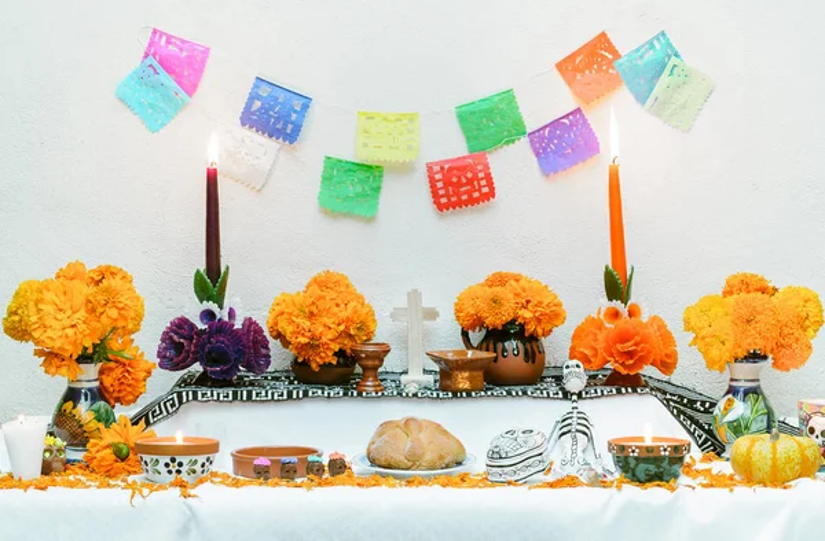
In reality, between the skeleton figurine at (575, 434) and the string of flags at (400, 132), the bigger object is the string of flags.
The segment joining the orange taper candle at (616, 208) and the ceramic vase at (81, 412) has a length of 0.91 m.
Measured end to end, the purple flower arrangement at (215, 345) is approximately 0.17 m.
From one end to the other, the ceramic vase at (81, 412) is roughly 0.15 m.
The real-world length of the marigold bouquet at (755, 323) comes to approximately 0.20 m.
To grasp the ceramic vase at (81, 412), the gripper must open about 0.09 m.
